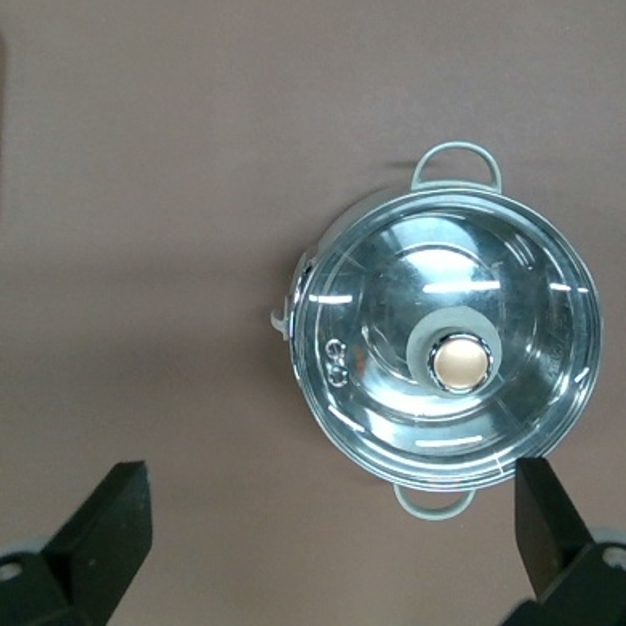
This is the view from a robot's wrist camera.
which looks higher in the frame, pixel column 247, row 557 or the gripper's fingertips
the gripper's fingertips
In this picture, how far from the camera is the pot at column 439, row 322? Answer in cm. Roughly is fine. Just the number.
45
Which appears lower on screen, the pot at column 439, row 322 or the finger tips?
the finger tips
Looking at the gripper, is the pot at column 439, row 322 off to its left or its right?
right
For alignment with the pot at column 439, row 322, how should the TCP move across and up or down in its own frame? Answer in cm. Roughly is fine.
right: 6 and down: 3
